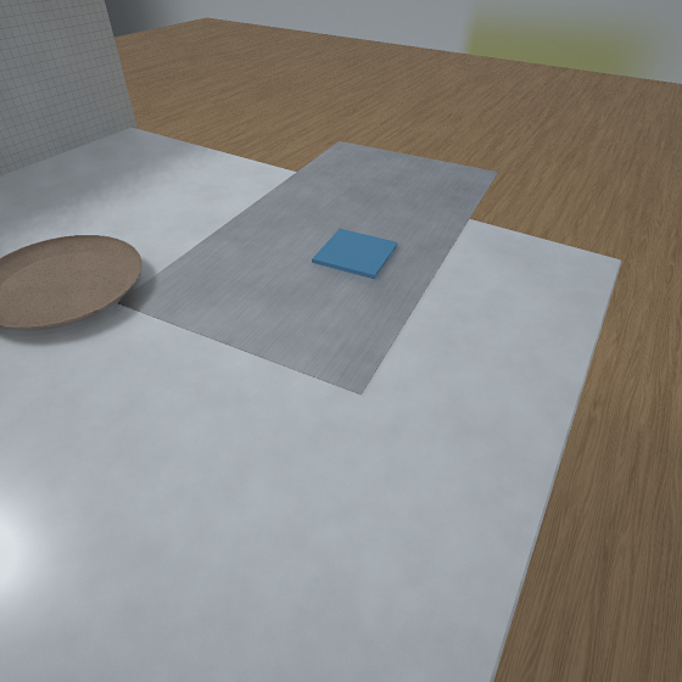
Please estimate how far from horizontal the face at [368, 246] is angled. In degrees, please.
0 deg
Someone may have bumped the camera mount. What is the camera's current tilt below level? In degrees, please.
42 deg
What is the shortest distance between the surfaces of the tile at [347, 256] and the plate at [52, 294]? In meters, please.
0.19m
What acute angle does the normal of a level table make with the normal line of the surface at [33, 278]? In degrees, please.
0 deg
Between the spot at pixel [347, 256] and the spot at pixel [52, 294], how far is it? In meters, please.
0.32m
